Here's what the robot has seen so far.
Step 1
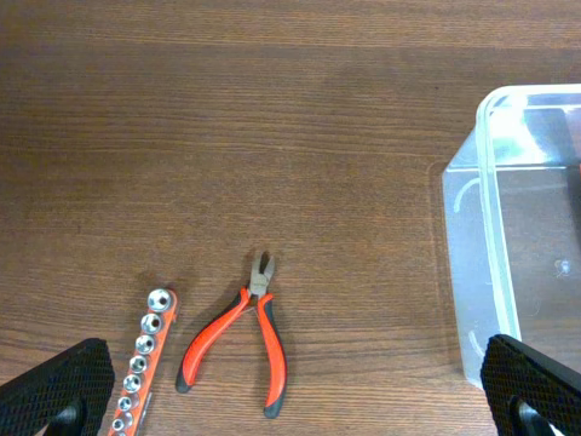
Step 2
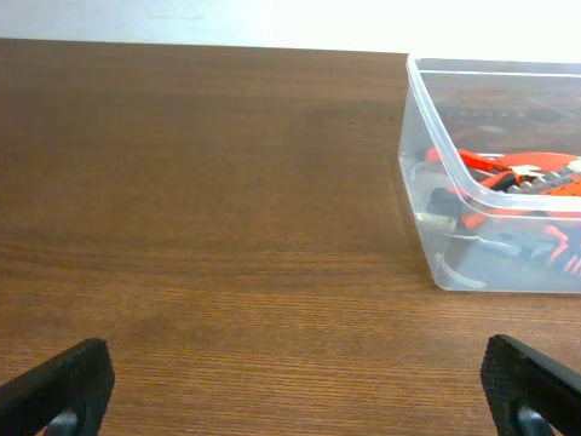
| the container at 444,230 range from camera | 0.250 m |
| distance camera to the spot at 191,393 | 0.224 m |
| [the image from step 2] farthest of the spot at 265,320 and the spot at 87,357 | the spot at 265,320 |
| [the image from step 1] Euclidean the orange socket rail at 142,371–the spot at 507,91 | 0.286 m |
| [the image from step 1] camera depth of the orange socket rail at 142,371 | 0.265 m |
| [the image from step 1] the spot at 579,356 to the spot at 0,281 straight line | 0.431 m |
